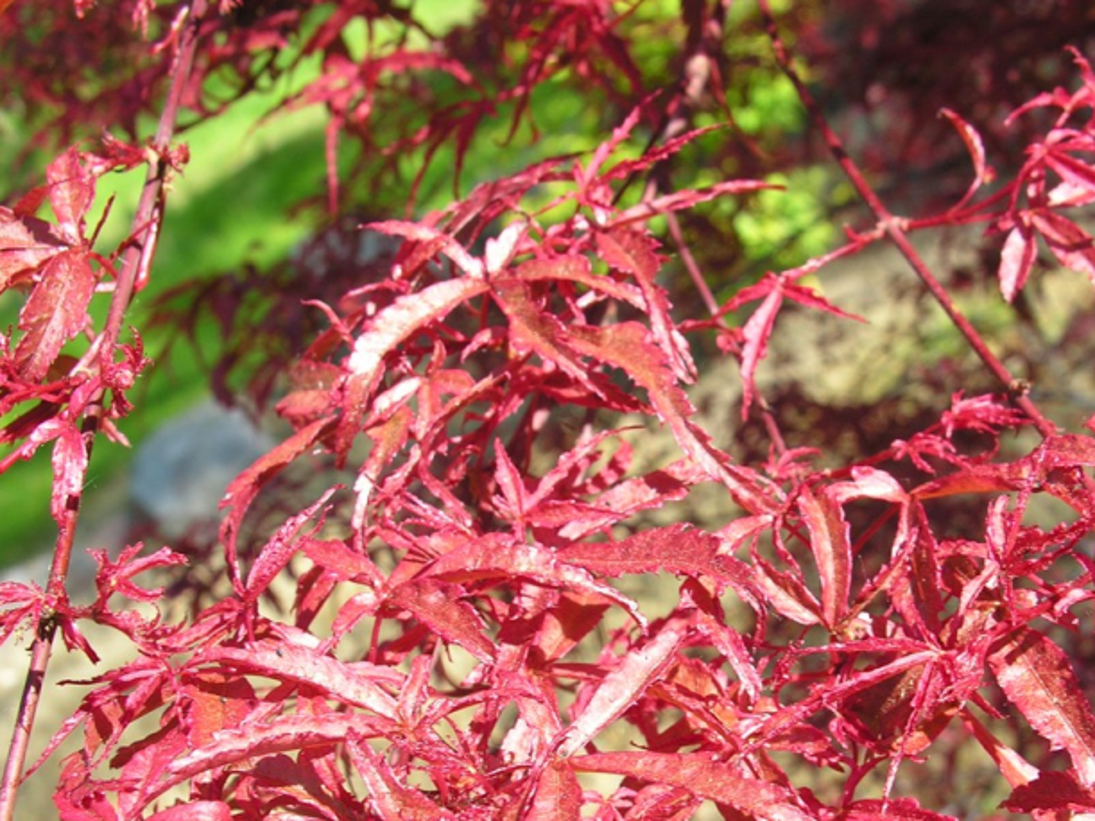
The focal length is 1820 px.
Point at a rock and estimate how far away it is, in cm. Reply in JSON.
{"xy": [192, 468], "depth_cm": 264.3}
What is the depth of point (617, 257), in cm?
55.4
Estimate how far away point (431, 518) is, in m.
0.529
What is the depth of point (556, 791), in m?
0.460
